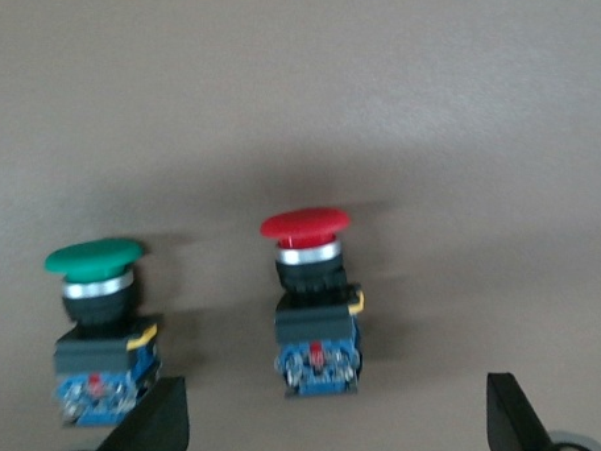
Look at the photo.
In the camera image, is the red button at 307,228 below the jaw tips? No.
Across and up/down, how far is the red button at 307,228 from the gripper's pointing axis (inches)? It's 0.6 in to the left and 1.6 in up in the gripper's frame.
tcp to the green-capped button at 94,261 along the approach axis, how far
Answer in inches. 2.4 in or so.
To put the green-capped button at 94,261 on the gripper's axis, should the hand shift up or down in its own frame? The gripper should go up.
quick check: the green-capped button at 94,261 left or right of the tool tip Left, that's it.
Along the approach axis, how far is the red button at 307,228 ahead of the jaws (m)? 0.059 m forward.
